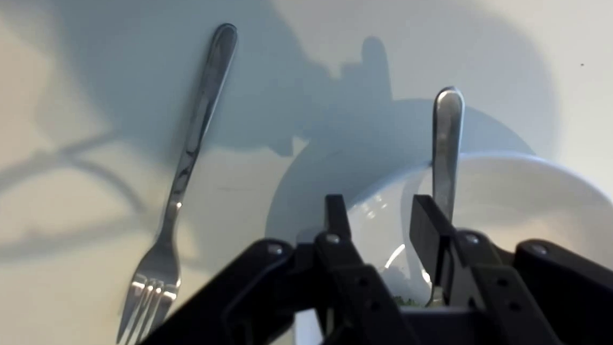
- 5 in — is pixel [346, 69] closer than that to the camera? Return a boolean.
- false
- Depth of pixel [221, 0] from the viewer? Reply in plain English.
- 8.8 in or so.
- quick q: pixel [95, 318] under 6.7 in from the cam? Return a boolean.
- false
- Give me the range from the camera to pixel [524, 36]. Reply in plain English.
- Estimated at 9.1 in.
- the camera and pixel [394, 92] less than 20 in apart? Return a boolean.
- true
- Work out how far pixel [476, 181] is from the camera's viewpoint. Reply in plain English.
- I'd estimate 9.2 in.
